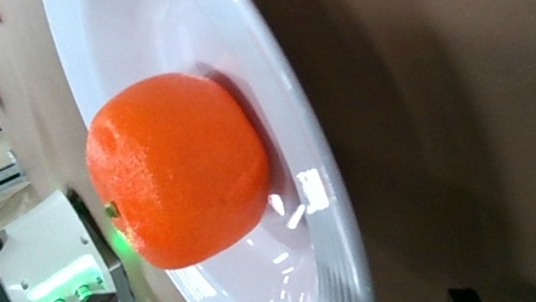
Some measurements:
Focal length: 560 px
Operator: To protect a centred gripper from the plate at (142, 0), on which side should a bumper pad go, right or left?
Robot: left
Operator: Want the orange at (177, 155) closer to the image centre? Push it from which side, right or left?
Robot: left
